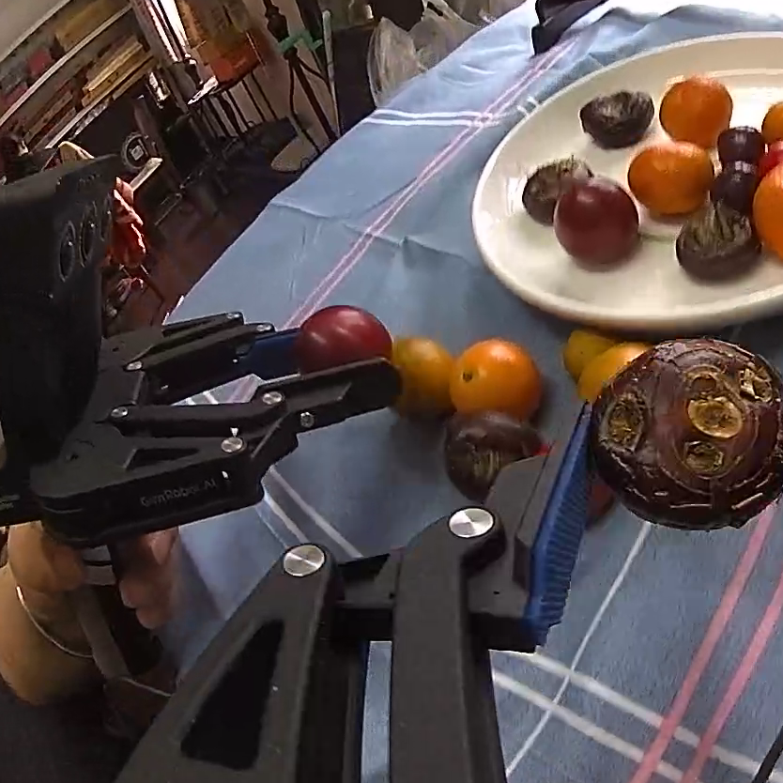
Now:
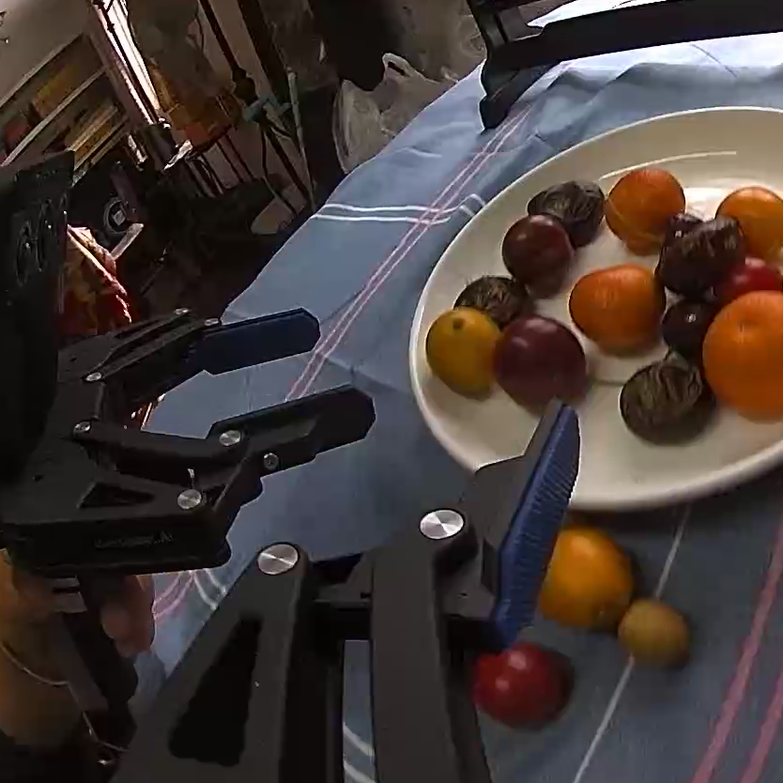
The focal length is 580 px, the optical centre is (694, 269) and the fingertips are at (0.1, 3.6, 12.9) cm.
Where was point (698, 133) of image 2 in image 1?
[744, 54]
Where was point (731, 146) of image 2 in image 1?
[774, 66]
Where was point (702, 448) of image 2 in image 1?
[745, 284]
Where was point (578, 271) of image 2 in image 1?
[634, 152]
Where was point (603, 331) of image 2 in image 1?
[657, 195]
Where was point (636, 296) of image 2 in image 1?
[690, 166]
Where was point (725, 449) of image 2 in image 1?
[766, 282]
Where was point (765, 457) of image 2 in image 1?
out of view
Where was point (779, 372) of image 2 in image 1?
out of view
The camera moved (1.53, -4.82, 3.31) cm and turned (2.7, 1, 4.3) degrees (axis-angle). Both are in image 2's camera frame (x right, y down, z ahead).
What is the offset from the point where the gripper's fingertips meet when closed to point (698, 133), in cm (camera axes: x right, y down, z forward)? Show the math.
Same point in image 1: (744, 54)
Lens distortion: too large to triangulate
Depth by eye: about 35.3 cm
Right of the camera = (x - centre x) * depth / focal length = (698 - 694) * 35.3 / 580 = 0.2 cm
Down from the camera = (y - centre y) * depth / focal length = (133 - 269) * 35.3 / 580 = -8.3 cm
From the fingertips = (right, down, depth) - fingertips = (0.2, -8.3, 35.3) - (0.1, 3.6, 12.9) = (0.1, -11.9, 22.4) cm
Between the fingers? no
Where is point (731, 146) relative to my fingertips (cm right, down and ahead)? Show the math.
Same point in image 1: (774, 66)
Lens distortion: too large to triangulate
Depth by eye: about 34.3 cm
Right of the camera = (x - centre x) * depth / focal length = (731 - 694) * 34.3 / 580 = 2.2 cm
Down from the camera = (y - centre y) * depth / focal length = (146 - 269) * 34.3 / 580 = -7.3 cm
From the fingertips = (right, down, depth) - fingertips = (2.2, -7.3, 34.3) - (0.1, 3.6, 12.9) = (2.1, -10.9, 21.4) cm
Between the fingers? no
